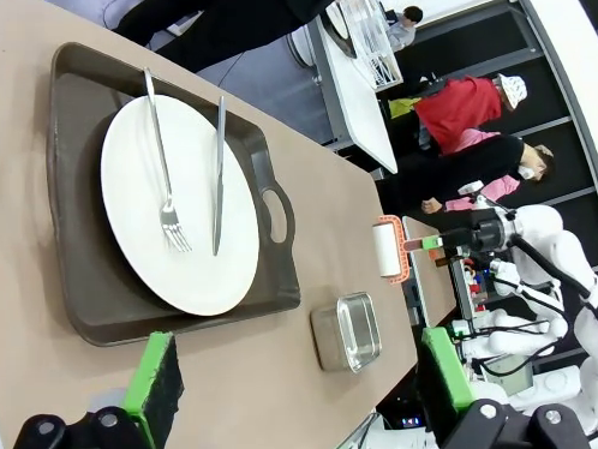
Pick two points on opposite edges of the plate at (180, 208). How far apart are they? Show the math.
Real span ~ 25.1 cm
Edges: (128, 103), (231, 308)
Span in pixels = sqrt((231 - 128)**2 + (308 - 103)**2) = 229 px
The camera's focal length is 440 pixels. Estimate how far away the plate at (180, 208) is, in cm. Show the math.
Depth = focal length * real span / span in pixels = 440 * 25.1 / 229 = 48.2 cm
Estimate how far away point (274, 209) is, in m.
0.70
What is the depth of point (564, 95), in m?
3.67
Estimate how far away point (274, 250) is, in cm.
64.0
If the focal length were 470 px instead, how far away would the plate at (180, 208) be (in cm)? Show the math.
Depth = focal length * real span / span in pixels = 470 * 25.1 / 229 = 51.5 cm
